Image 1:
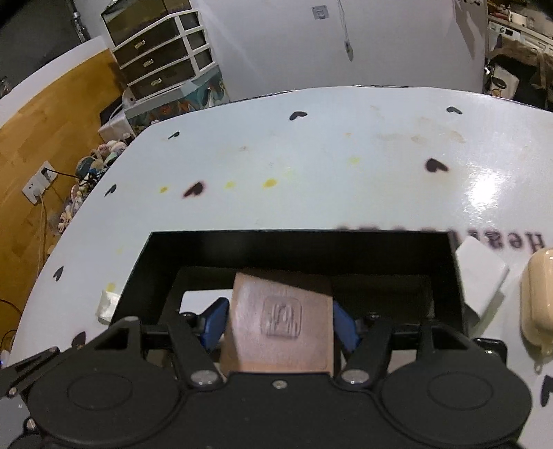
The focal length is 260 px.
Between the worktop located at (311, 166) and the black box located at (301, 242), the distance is 0.162 m.
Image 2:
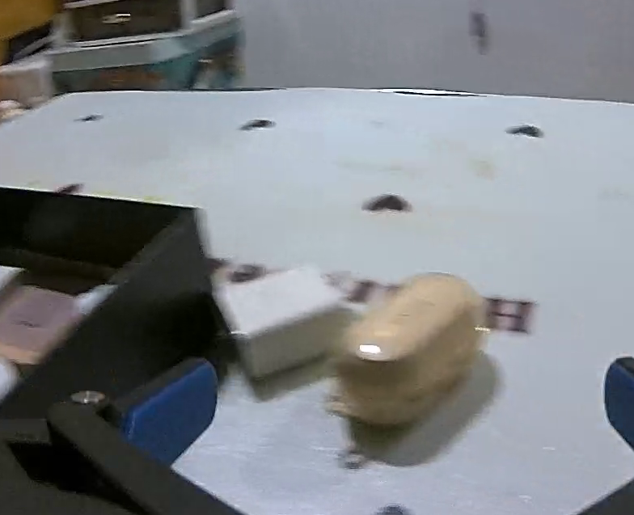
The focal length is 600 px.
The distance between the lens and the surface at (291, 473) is 0.226 m.
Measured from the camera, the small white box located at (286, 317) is 0.267 m away.
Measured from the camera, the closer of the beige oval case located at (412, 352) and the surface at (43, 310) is the beige oval case located at (412, 352).
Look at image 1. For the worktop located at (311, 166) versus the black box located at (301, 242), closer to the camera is the black box.
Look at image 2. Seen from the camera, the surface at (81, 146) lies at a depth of 0.604 m.
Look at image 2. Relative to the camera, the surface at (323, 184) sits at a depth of 0.447 m.
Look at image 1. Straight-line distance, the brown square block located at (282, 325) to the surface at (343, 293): 0.060 m.
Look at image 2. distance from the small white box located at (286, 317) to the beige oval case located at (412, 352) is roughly 0.068 m
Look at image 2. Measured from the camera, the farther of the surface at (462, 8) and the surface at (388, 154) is the surface at (462, 8).
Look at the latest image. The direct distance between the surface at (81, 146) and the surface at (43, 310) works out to 0.341 m.
